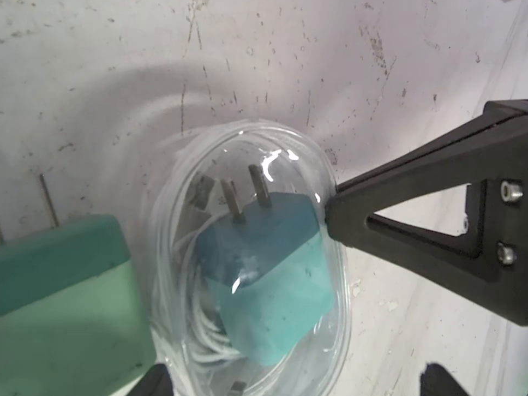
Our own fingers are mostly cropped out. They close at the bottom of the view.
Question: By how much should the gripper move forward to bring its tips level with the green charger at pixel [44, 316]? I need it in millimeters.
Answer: Roughly 5 millimeters.

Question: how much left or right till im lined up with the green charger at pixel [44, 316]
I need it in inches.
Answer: 2.6 inches to the left.

